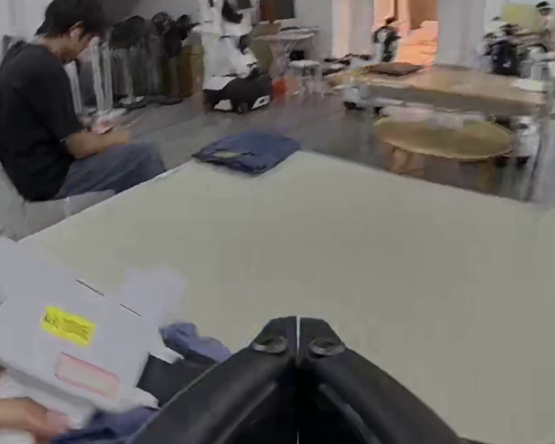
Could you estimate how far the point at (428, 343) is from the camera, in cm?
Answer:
55.4 centimetres.
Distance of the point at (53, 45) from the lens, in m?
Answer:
1.147 metres.
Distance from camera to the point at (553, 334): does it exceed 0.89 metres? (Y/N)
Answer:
N.
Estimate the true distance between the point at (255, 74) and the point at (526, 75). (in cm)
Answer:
268.4 centimetres.
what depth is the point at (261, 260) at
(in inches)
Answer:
29.7 inches.
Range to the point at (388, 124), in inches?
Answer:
77.7 inches.
